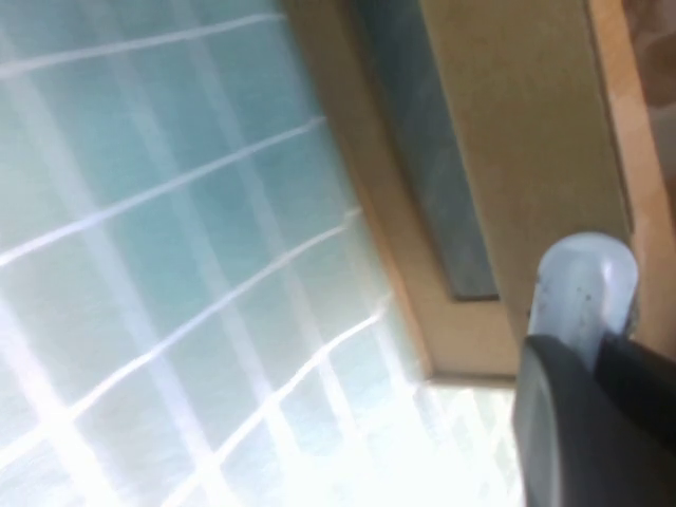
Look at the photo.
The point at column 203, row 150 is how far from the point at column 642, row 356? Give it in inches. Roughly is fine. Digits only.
5
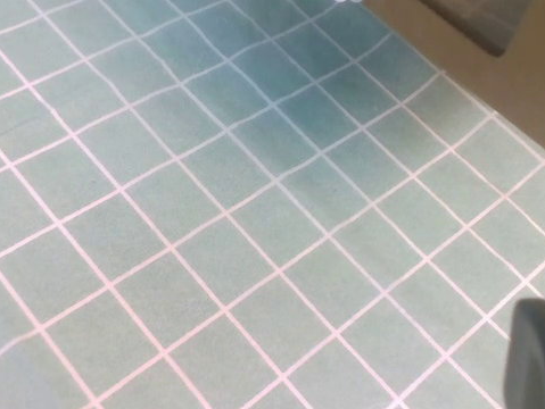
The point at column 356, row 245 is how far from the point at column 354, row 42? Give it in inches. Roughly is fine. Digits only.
6
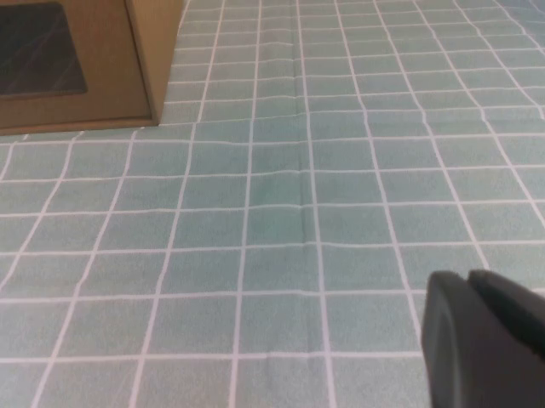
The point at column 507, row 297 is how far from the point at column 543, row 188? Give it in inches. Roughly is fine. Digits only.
9
